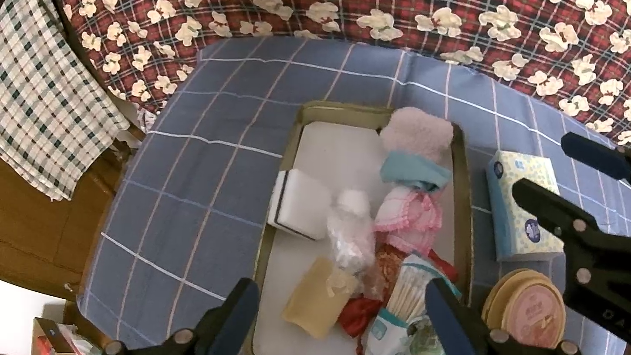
Knock the tan sponge at (316,302) into the tissue pack: which way does the tissue pack go on camera, right or left?
=> right
Suppose the image is cut down the middle and the two halves trade places. Would the part of the gold-rimmed tray at (464,194) then sit in the right-hand half?
=> no
Reading the photo as a north-up map, which of the tissue pack or the tan sponge at (316,302) would you reach first when walking in from its southern edge?
=> the tan sponge
A curtain drawn sideways across the camera's view hides the tissue pack sooner than the white sponge at (298,204). Was it drawn from the left or right?
=> right
After a top-bottom mirror of this image, would the part of the gold-rimmed tray at (464,194) sit in the left or right half?
=> right
The round pink-lidded tin at (529,311) should sit in the middle of the final image. Adding canvas is not allowed, only trimming: which side, right or left?
=> left
